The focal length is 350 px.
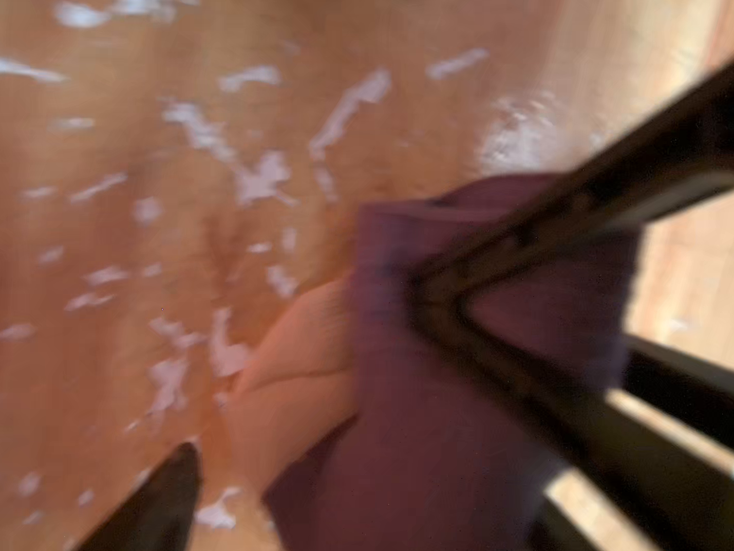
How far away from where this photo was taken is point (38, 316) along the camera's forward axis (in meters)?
0.093

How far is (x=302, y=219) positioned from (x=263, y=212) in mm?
12

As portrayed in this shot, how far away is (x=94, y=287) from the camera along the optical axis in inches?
3.72

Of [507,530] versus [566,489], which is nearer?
[507,530]

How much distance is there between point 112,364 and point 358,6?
123 millimetres

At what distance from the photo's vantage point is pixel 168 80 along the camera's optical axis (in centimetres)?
9.1

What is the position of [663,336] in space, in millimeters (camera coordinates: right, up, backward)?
(101, -19, -131)

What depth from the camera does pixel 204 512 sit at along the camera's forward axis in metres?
0.109

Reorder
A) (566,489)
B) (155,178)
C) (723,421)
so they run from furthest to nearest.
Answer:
(566,489)
(155,178)
(723,421)

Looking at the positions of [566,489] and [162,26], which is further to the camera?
[566,489]

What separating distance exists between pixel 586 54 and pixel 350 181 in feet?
0.267

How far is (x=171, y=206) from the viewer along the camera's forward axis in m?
0.096

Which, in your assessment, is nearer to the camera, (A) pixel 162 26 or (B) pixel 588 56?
(A) pixel 162 26

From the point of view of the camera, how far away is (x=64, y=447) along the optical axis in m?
0.099

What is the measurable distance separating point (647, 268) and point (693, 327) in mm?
27

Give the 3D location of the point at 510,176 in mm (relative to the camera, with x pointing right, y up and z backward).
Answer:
(43, 29, -110)

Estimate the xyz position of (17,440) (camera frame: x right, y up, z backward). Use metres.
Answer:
(-0.107, -0.047, -0.097)

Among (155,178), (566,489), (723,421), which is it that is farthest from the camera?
(566,489)

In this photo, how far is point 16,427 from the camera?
9.6 centimetres

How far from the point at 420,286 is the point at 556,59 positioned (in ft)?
0.267

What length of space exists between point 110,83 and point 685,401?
6.02 inches

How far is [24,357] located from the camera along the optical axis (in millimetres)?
94

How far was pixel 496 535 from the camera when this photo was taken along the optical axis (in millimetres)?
74
